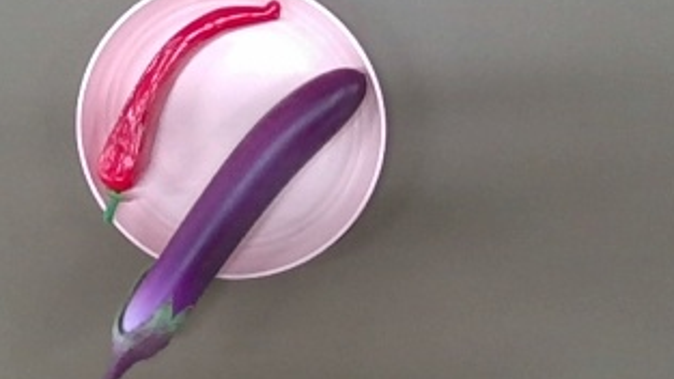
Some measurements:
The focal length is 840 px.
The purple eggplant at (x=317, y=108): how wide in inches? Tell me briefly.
1.4 inches wide.
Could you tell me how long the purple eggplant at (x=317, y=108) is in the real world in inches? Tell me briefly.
Around 9.0 inches, longest side.
